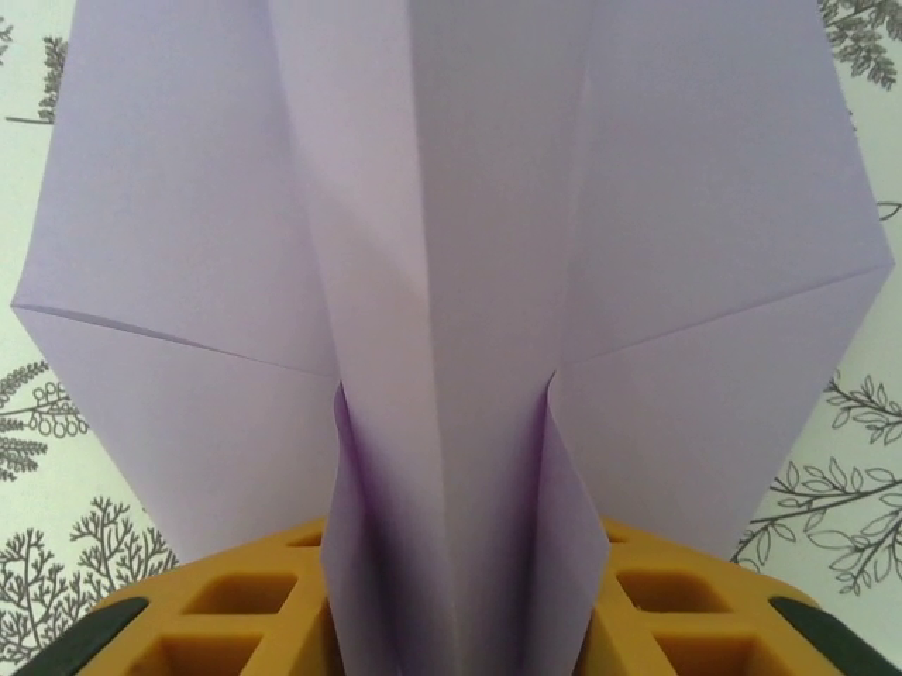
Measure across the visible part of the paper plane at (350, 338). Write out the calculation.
Actual size: about 14.0 cm
Opposite edges: (34, 338), (849, 338)
Size in the image = 849 - 34 = 815 px
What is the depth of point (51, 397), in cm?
9.8
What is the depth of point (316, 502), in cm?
9.5
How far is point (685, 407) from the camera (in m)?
0.092
